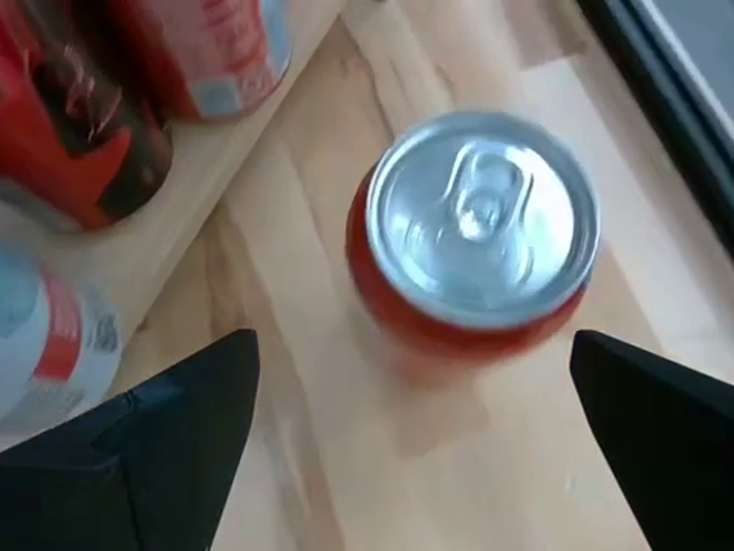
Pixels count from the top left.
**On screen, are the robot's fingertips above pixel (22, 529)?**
Yes.

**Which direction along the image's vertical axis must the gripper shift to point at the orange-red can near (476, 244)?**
Up.

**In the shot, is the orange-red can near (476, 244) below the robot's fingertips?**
No.

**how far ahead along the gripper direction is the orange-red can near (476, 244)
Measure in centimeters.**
1.4 cm.

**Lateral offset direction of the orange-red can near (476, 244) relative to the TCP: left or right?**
Right.

